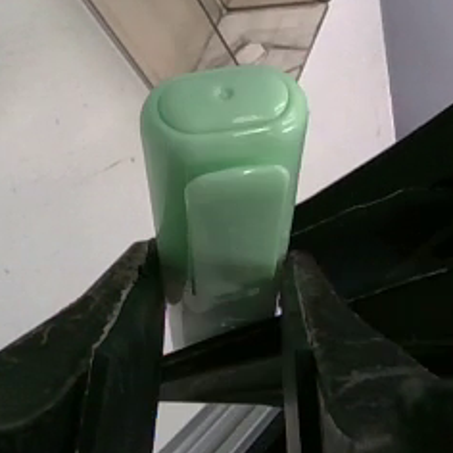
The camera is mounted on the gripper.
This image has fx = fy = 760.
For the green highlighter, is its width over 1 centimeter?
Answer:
yes
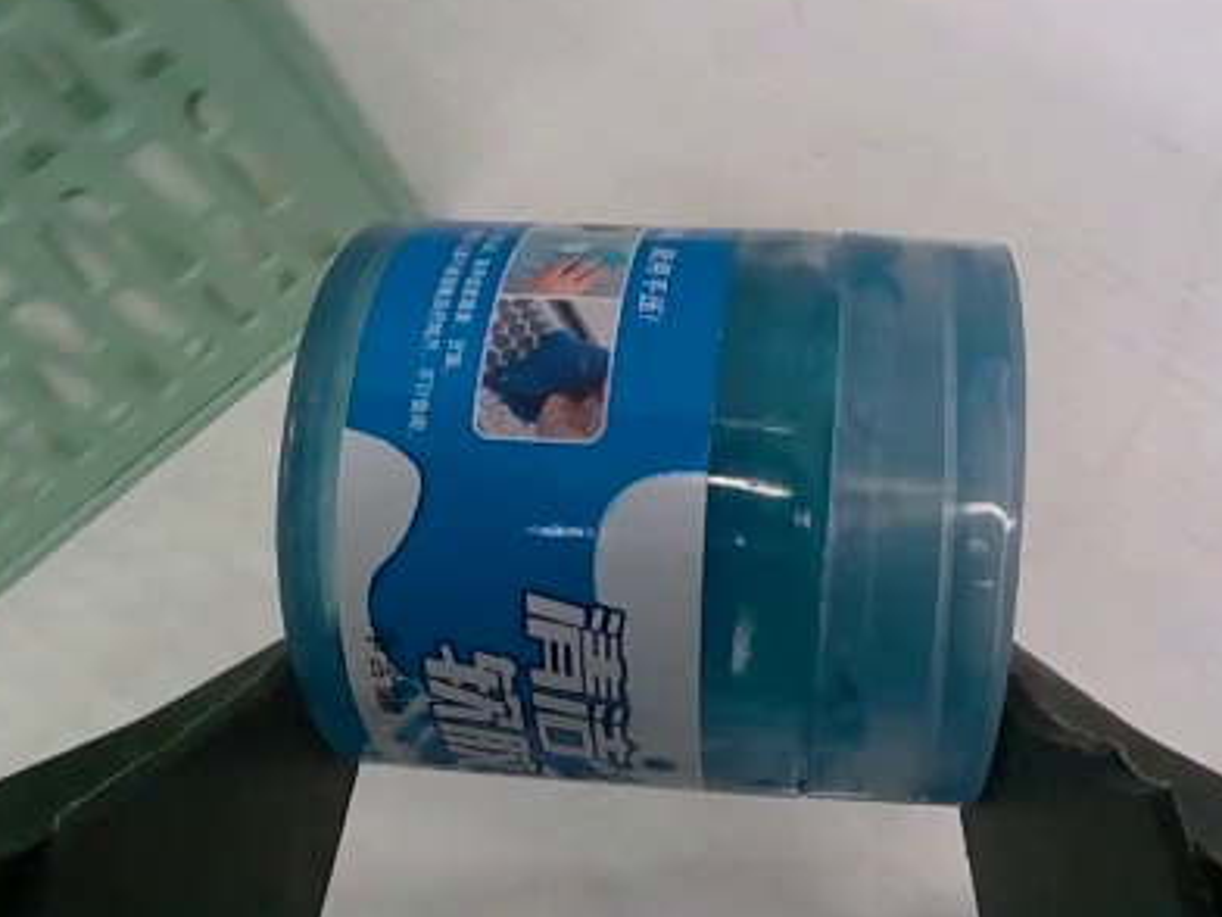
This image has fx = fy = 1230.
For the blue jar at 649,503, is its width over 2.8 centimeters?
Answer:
yes
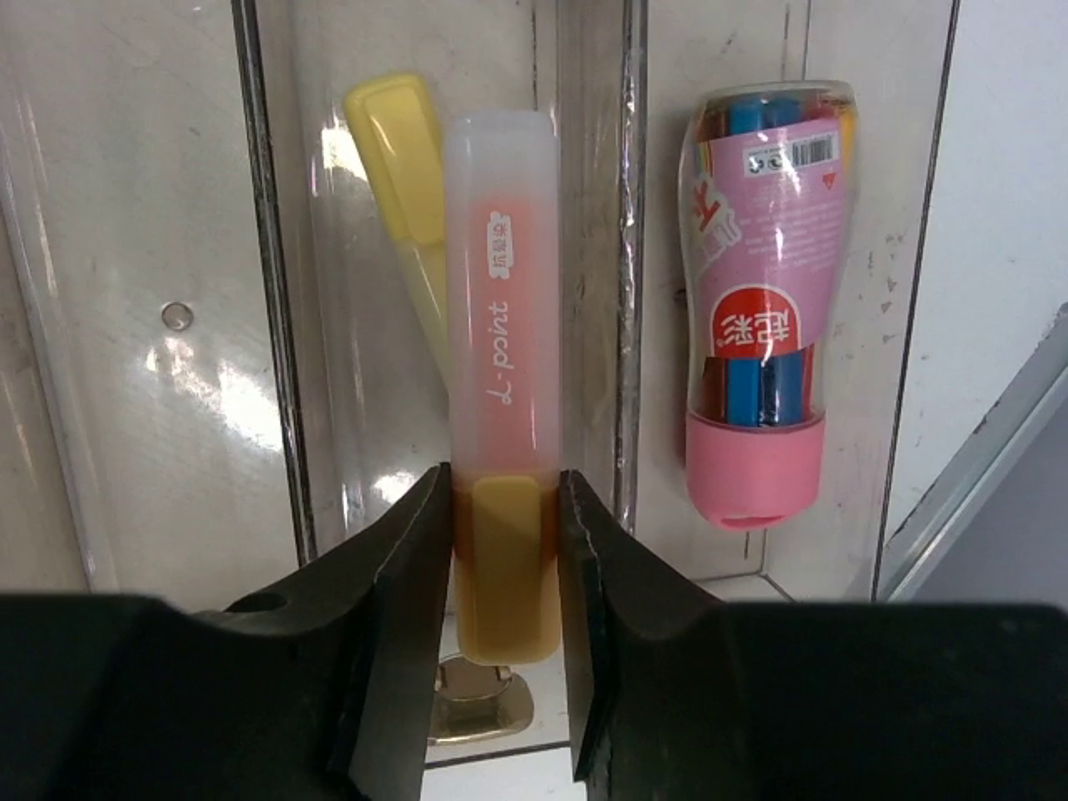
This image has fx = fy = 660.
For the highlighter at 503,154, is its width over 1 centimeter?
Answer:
yes
